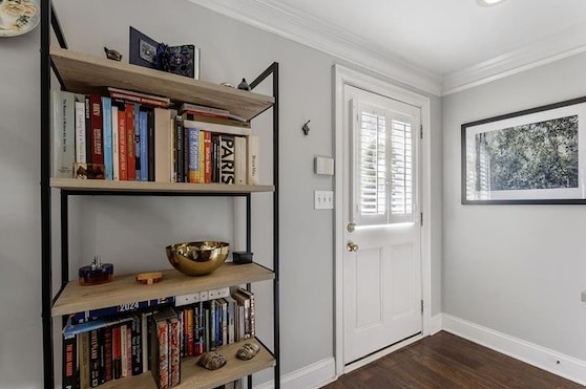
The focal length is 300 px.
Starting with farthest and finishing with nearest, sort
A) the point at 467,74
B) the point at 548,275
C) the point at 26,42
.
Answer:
1. the point at 467,74
2. the point at 548,275
3. the point at 26,42

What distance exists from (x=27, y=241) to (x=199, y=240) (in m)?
0.64

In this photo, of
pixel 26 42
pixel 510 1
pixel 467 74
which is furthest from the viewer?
pixel 467 74

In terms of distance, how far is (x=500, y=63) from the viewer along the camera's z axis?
232cm

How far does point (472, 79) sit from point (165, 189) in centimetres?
263

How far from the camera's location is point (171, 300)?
4.29 ft

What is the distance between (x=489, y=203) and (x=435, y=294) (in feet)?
3.09

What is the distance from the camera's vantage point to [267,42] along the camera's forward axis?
5.91 feet

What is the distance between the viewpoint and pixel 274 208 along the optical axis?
1386 mm

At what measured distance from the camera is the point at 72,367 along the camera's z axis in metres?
1.10

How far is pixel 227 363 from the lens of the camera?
4.13 feet

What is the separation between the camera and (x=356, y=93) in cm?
219

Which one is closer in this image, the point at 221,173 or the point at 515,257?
the point at 221,173

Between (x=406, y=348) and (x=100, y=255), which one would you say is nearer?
(x=100, y=255)

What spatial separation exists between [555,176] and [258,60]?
2137 millimetres

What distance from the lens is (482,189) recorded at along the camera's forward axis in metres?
2.45

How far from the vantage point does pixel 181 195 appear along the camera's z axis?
1.50 meters

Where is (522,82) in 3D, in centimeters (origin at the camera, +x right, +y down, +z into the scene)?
(176, -86, 224)

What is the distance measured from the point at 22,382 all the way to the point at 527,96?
3.31 metres

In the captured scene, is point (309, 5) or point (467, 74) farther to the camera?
point (467, 74)

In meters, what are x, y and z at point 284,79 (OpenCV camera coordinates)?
(-0.05, -0.70, 1.86)

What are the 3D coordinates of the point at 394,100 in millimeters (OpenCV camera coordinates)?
(825, -764, 2424)

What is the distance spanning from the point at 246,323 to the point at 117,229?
28.5 inches
